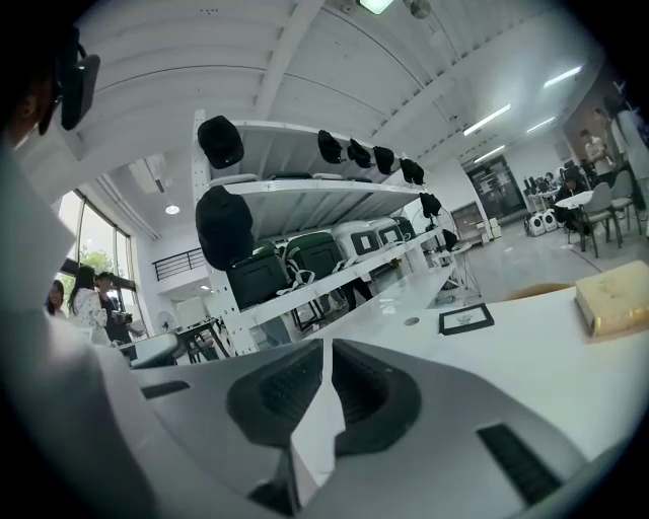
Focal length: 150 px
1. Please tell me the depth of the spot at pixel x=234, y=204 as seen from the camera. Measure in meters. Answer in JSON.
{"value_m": 0.338}
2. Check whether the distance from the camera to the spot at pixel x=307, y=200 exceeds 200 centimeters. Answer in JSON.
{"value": false}
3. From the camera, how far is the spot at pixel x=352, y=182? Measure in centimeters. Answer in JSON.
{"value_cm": 77.2}
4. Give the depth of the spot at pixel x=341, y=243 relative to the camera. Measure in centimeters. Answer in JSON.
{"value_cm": 85.7}
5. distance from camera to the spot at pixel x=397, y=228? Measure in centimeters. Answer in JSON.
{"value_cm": 114.1}
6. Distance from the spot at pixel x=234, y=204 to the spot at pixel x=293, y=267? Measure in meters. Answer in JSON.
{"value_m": 0.413}
